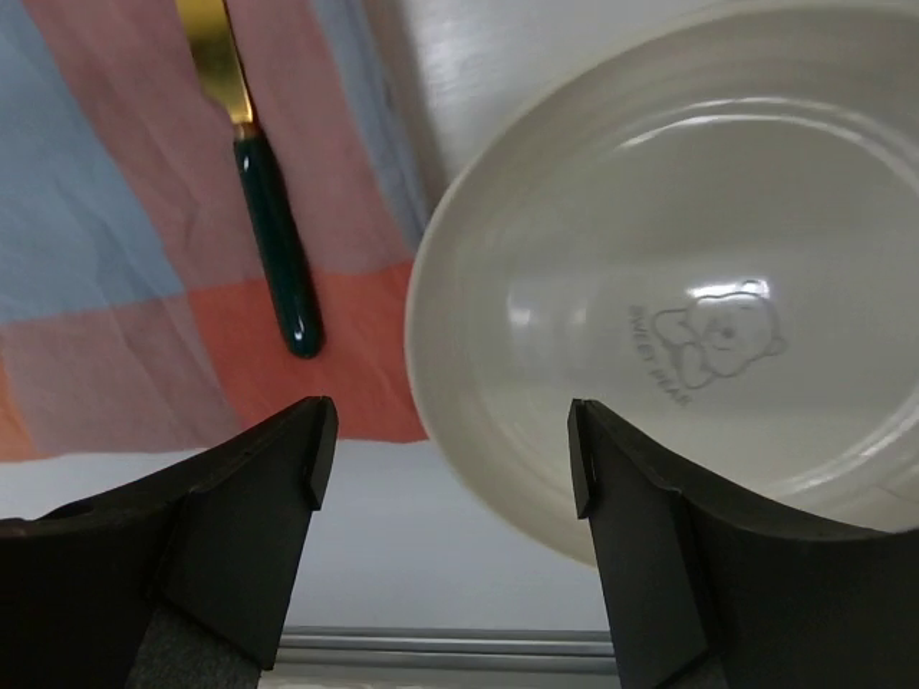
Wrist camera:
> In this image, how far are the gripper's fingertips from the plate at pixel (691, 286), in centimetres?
9.2 centimeters
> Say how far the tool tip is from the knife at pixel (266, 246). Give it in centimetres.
9.3 centimeters
